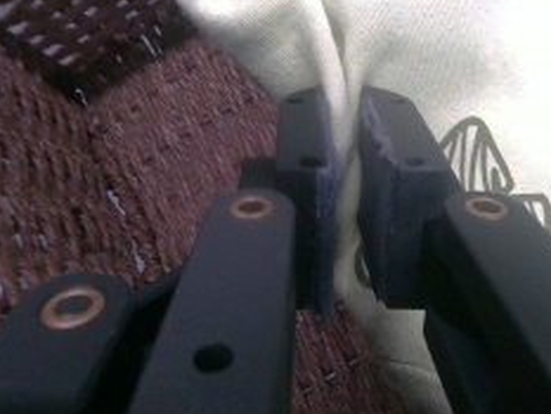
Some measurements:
Can you see whether pixel (x=199, y=365) or pixel (x=109, y=119) is farther from the camera? -> pixel (x=109, y=119)
Compute the depth of pixel (x=107, y=301) in camera coordinates. Report lengths in m. -> 0.066
What is the depth value of pixel (x=240, y=263)? Report lengths in m. -> 0.067
please estimate depth for pixel (x=412, y=207)
Report lengths in m. -> 0.082
What is the distance between the camera and pixel (x=365, y=384)? Report lengths in m. -> 0.211
What distance is pixel (x=17, y=62) from the camera at? Report lengths in m. -> 0.215
Determine the distance from pixel (x=412, y=207) to pixel (x=17, y=62). Report lengths in m. -> 0.195
